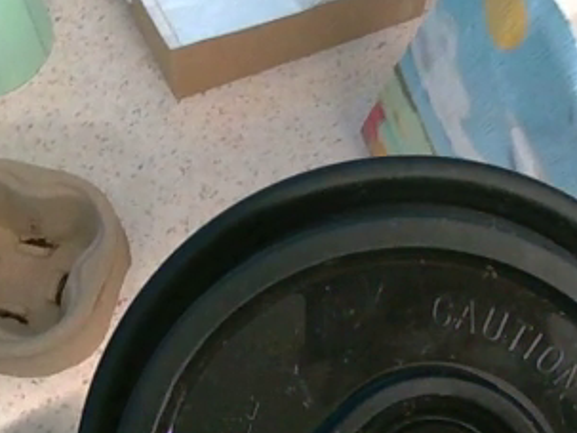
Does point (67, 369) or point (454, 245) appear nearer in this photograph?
point (454, 245)

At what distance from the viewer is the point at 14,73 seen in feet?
1.760

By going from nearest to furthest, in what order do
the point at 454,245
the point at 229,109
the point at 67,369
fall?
the point at 454,245, the point at 67,369, the point at 229,109

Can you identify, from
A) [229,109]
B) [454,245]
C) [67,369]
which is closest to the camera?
[454,245]

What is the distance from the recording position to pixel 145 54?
22.21 inches

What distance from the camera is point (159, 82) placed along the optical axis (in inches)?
21.82

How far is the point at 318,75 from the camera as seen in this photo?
0.562 metres

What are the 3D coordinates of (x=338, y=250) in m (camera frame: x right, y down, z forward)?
(0.006, 0.004, 0.087)

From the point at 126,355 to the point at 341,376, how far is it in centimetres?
2.7

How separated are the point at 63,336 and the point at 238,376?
1.064 ft

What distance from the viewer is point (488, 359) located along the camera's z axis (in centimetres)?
8.5

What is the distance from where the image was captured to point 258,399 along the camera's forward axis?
8.9 cm

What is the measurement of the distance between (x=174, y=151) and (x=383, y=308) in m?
0.456

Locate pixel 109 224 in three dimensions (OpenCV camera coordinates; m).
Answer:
(-0.094, 0.005, 0.418)

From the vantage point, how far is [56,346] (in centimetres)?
39.3

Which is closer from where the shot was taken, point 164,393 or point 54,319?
point 164,393

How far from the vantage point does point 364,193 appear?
9.4cm

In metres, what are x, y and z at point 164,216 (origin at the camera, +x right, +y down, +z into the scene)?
(-0.080, 0.001, 0.511)

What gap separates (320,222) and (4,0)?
453 millimetres

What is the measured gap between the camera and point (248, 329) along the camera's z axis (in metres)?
0.090

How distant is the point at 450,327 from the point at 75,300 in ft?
1.117
